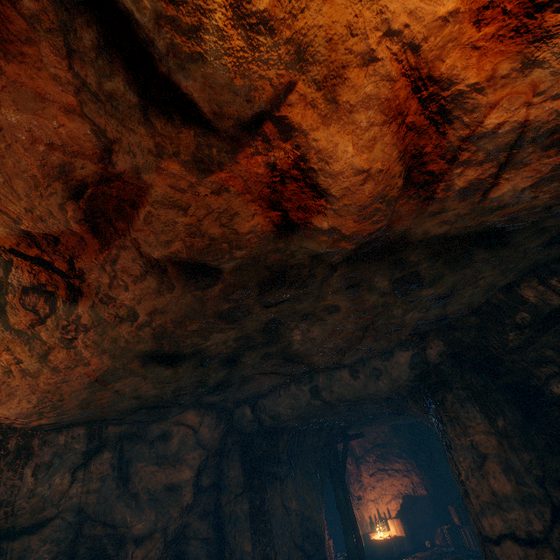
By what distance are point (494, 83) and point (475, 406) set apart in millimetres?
5721

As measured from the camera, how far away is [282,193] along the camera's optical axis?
7.25 feet

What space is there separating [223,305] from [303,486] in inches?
352

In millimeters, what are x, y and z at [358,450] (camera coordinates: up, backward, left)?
(-8775, -14438, -4038)

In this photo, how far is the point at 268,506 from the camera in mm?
7742

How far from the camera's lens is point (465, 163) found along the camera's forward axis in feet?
8.08

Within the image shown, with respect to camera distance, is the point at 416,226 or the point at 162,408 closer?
the point at 416,226

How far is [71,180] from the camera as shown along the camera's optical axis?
2109mm

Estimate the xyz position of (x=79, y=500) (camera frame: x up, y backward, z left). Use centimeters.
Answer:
(-468, -595, 427)

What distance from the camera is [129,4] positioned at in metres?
1.23

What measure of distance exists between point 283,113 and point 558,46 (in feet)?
5.75

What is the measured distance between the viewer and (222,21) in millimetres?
1224

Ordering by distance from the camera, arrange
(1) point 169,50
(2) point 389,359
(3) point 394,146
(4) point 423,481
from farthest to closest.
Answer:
(4) point 423,481 → (2) point 389,359 → (3) point 394,146 → (1) point 169,50

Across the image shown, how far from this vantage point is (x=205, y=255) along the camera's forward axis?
2475 millimetres

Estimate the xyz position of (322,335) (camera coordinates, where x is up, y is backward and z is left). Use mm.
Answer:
(-1110, -5594, -848)

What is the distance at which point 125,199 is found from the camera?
2.26 m

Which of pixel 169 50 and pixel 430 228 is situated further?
pixel 430 228

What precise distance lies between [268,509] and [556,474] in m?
6.55

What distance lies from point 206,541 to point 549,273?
981 cm

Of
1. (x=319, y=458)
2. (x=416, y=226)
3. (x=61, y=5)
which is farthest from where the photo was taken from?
(x=319, y=458)

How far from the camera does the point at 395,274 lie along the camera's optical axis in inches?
164

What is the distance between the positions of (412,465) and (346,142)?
16163mm
